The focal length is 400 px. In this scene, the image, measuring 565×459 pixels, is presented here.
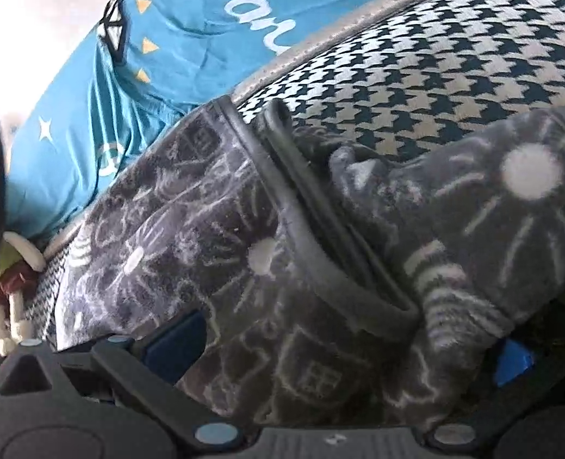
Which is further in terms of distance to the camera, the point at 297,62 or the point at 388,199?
the point at 297,62

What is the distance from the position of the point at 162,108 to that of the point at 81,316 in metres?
0.28

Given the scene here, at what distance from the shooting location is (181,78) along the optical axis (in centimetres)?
39.8

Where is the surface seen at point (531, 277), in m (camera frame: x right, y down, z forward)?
(0.063, 0.013, 0.089)

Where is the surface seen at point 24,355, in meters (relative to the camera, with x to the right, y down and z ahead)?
(-0.059, 0.028, 0.075)

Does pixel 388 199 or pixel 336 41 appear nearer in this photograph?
pixel 388 199

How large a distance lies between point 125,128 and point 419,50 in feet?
1.16

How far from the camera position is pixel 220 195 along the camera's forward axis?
0.19 meters

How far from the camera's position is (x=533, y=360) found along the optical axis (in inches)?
2.85

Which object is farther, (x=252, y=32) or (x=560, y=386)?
(x=252, y=32)

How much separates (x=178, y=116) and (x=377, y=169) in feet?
1.09

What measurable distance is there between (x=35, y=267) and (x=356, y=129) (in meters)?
0.58

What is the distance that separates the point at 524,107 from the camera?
0.537 ft

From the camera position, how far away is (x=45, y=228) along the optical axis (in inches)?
24.43

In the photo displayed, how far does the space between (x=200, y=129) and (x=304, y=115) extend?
0.09 m

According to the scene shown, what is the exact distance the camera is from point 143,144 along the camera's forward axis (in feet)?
1.51

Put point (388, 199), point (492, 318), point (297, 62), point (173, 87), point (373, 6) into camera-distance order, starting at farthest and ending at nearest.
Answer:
point (173, 87)
point (297, 62)
point (373, 6)
point (388, 199)
point (492, 318)

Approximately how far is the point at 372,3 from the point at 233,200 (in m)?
0.23

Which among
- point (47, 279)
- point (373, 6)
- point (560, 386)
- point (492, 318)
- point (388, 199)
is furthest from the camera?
point (47, 279)

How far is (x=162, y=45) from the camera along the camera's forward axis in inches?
14.92

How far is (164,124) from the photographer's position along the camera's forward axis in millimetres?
438

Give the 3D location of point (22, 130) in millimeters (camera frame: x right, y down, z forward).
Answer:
(-413, -149, 527)

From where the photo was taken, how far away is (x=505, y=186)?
92 mm
